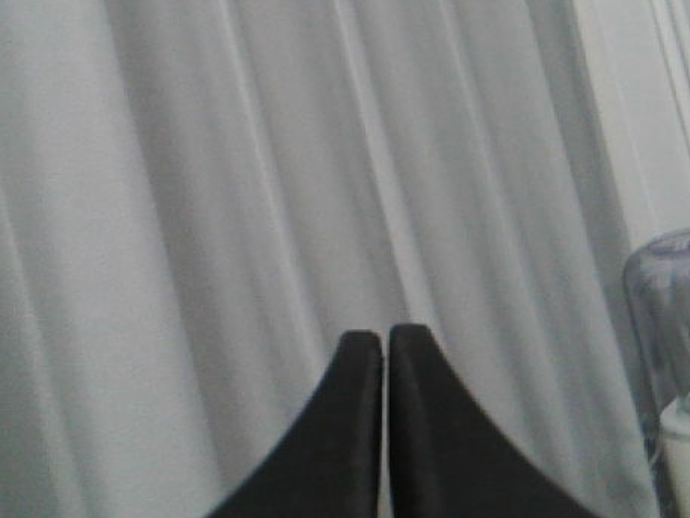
Can you tell me which is farther away, the spot at x=304, y=505 or the spot at x=47, y=367? Use a full sentence.
Given the spot at x=304, y=505 and the spot at x=47, y=367, the farther one from the lens is the spot at x=47, y=367.
Can you tell me which is farther away, the spot at x=320, y=6 or the spot at x=203, y=141? Use a full sentence.
Given the spot at x=320, y=6 and the spot at x=203, y=141, the farther one from the lens is the spot at x=320, y=6.
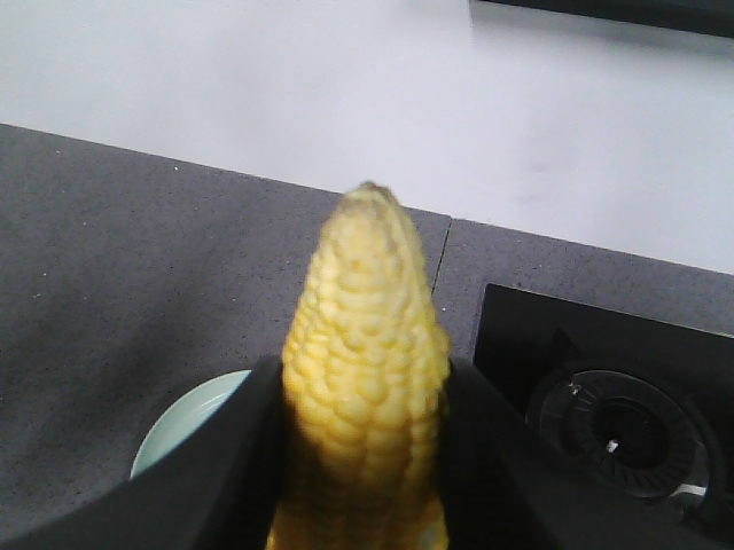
Can you tell me which is farther away, the spot at x=623, y=80 or the spot at x=150, y=487? Use a full sentence.
Given the spot at x=623, y=80 and the spot at x=150, y=487, the farther one from the lens is the spot at x=623, y=80.
Can you tell me which is farther away, the spot at x=538, y=340 or the spot at x=60, y=468? Use a full sentence.
Given the spot at x=538, y=340 and the spot at x=60, y=468, the farther one from the lens is the spot at x=538, y=340.
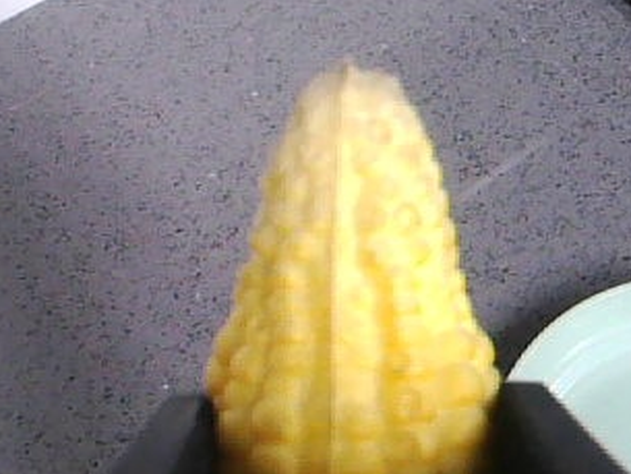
Can you tell me which is farther away, the spot at x=112, y=439 or the spot at x=381, y=410? Use a full sentence.
Given the spot at x=112, y=439 and the spot at x=381, y=410, the farther one from the lens is the spot at x=112, y=439.
Can you tell me which is farther away, the spot at x=466, y=280 or the spot at x=514, y=21? Use a full sentence.
Given the spot at x=466, y=280 and the spot at x=514, y=21, the farther one from the lens is the spot at x=514, y=21.
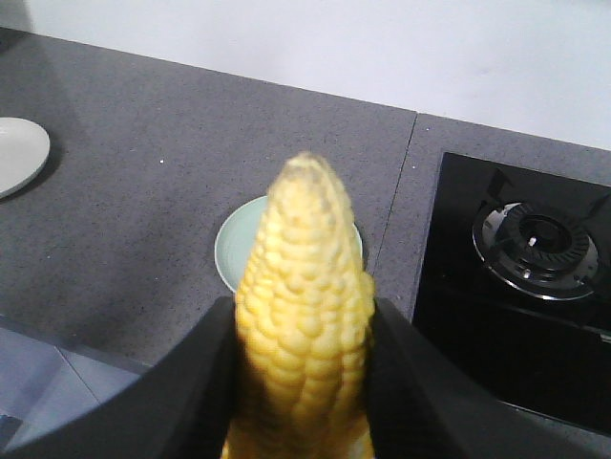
Can you tell me which is farther away, the spot at x=94, y=187 or the spot at x=190, y=289? Use a full sentence.
Given the spot at x=94, y=187 and the spot at x=190, y=289, the farther one from the lens is the spot at x=94, y=187.
Can you tell me which is farther away, the spot at x=188, y=294 or the spot at x=356, y=142? Use a full sentence.
Given the spot at x=188, y=294 and the spot at x=356, y=142, the farther one from the lens is the spot at x=356, y=142.
